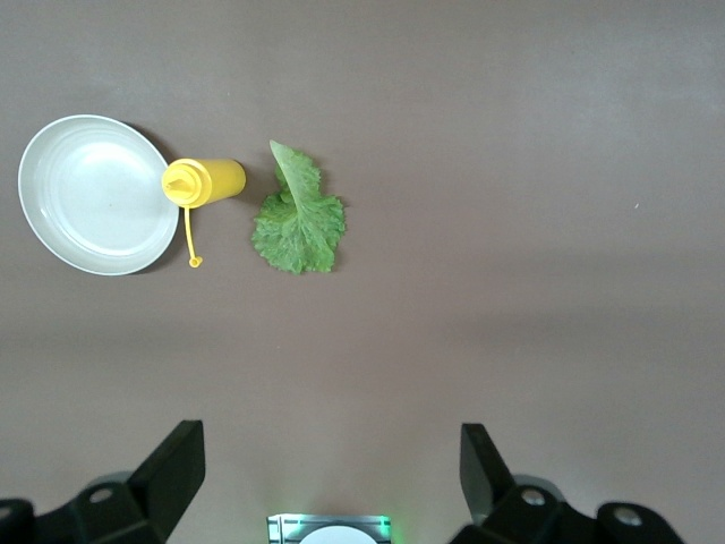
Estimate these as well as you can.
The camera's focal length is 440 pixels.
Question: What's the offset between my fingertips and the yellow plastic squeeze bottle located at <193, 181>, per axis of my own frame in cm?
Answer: 14.8 cm to the left, 11.7 cm up, 26.2 cm forward

